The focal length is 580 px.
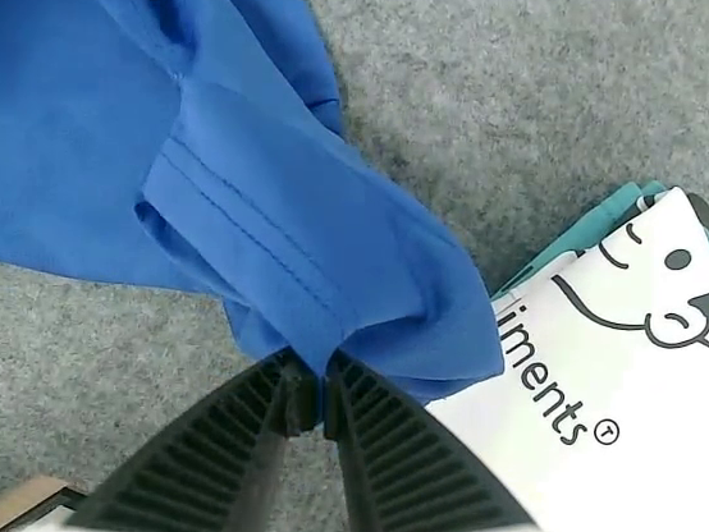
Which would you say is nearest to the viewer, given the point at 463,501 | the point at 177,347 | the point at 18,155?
the point at 463,501

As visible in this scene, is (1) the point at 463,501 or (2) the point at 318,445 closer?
(1) the point at 463,501

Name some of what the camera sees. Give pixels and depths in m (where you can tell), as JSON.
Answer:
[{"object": "white printed shirt", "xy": [600, 397], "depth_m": 0.263}, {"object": "teal shirt", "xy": [576, 235], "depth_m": 0.277}, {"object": "blue shirt", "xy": [256, 203]}]

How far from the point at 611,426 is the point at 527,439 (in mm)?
39

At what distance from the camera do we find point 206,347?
269mm

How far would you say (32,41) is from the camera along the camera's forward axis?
0.24 meters

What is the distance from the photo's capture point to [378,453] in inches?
3.90

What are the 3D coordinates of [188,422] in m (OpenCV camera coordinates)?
(-0.029, 0.027, 0.101)

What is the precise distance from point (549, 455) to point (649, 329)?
0.239ft

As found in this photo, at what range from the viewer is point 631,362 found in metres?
0.26

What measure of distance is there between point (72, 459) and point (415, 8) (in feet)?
0.86

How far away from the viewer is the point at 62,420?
0.26 m

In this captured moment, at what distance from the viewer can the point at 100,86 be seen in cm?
23.2

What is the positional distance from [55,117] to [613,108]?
0.26 meters

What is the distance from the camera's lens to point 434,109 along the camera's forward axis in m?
0.28

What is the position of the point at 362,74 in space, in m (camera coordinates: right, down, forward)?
(0.004, -0.090, 0.271)

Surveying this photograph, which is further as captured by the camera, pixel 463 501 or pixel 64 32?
pixel 64 32

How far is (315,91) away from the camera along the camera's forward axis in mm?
263
